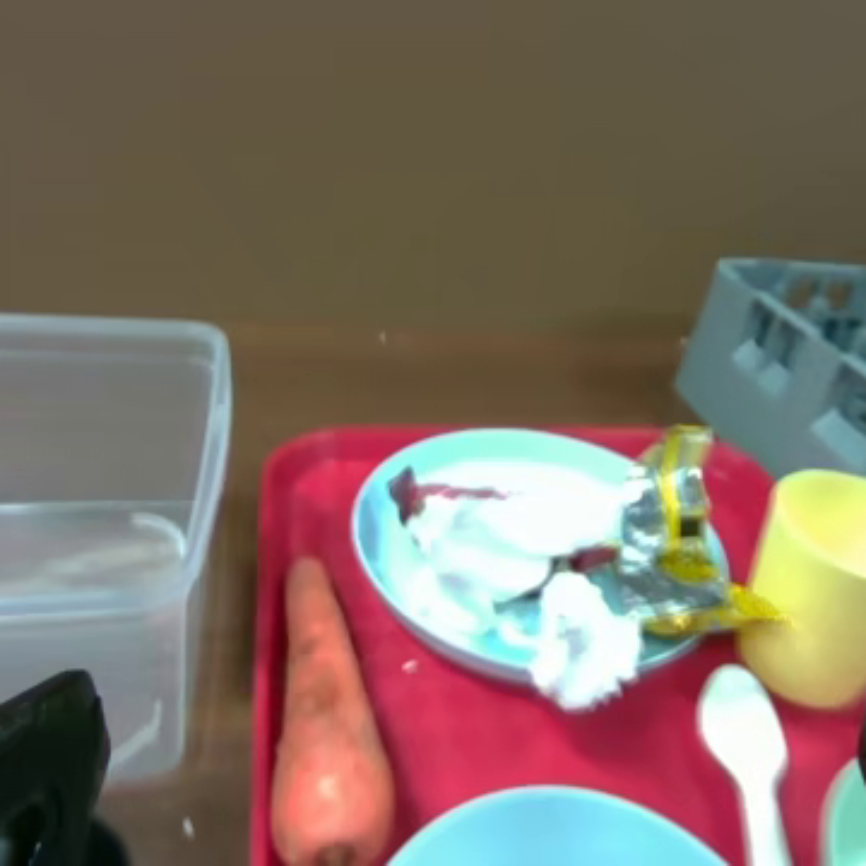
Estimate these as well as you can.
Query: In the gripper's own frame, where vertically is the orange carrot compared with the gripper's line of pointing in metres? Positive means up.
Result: -0.128
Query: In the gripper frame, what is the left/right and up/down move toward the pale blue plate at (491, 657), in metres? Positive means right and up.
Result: [0.001, -0.146]
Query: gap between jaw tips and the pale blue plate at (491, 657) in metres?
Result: 0.226
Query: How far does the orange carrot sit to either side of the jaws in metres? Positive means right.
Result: -0.046
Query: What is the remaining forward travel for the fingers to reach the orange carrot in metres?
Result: 0.087
